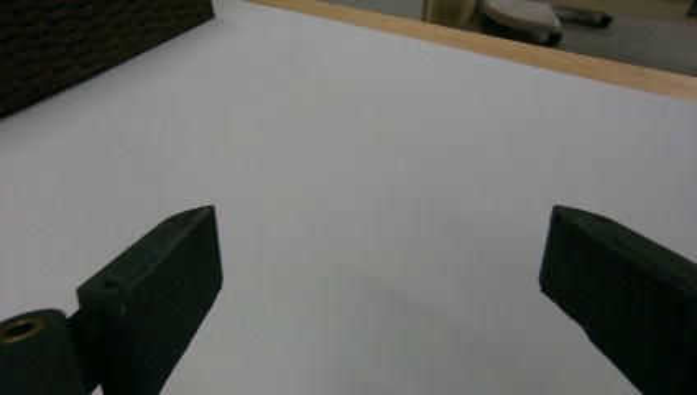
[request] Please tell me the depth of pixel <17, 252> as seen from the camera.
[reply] 23.8 centimeters
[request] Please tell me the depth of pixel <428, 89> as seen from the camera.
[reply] 34.4 centimeters
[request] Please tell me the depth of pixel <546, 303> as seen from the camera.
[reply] 19.3 centimeters
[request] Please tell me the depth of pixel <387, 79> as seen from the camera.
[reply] 36.1 centimeters
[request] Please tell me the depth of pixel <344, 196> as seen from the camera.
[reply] 25.6 centimeters
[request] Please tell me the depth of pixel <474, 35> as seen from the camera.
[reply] 46.3 centimeters
